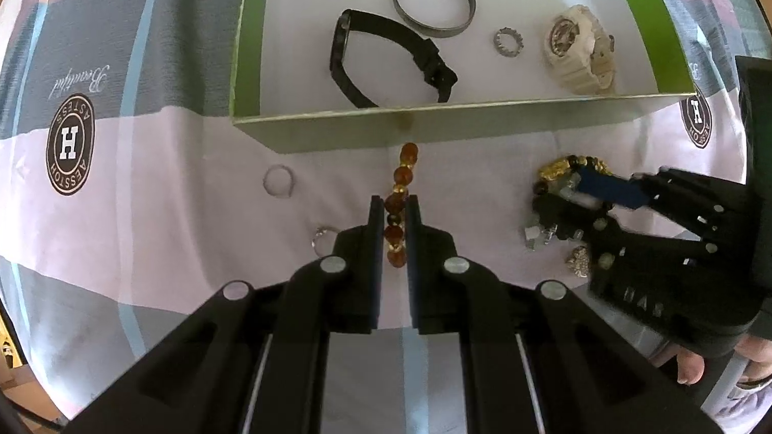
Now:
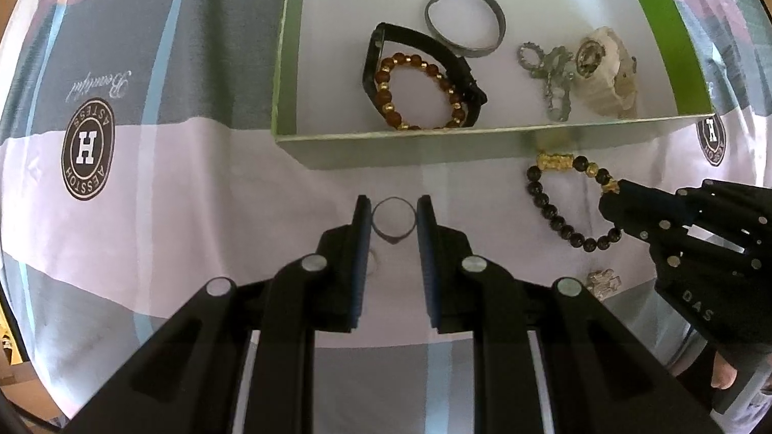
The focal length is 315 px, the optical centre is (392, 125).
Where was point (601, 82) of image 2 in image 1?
[576, 61]
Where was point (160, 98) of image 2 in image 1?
[136, 90]
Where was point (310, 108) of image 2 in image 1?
[278, 93]
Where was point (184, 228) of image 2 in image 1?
[161, 216]
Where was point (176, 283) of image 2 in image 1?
[156, 271]
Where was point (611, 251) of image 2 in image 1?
hidden
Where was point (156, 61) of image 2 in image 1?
[132, 54]
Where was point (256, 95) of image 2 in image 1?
[226, 82]
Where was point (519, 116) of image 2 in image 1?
[489, 96]
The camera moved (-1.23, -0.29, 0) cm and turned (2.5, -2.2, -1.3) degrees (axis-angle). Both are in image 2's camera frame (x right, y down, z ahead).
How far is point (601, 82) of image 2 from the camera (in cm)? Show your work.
Same point in image 1: (576, 61)
Lens distortion: too large to triangulate
Depth ≈ 17.5 cm
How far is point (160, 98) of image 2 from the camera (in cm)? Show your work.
Same point in image 1: (136, 90)
Lens distortion: too large to triangulate
Depth ≈ 17.5 cm
